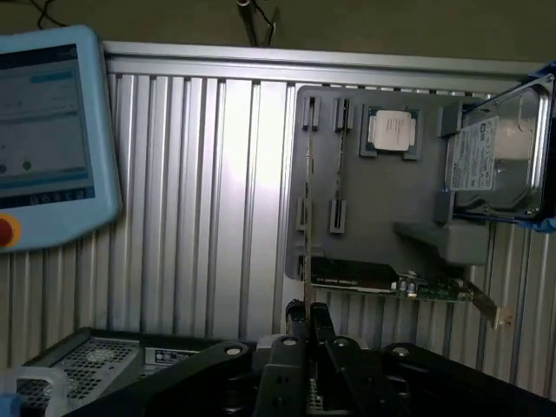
Prompt: Who is nearer to the camera, point <455, 21> or point <247, 341>?
Response: point <247, 341>

Prompt: Find the distance between point <427, 215> and point <326, 149>. Measure in centimetres. Number only.
Response: 13.4

Prompt: From where this photo was taken, how far away is point <276, 294> (centimetres)? Number only.
Response: 39.7

Prompt: Estimate depth: point <326, 149>. Measure in centimetres. Number only.
Response: 37.7

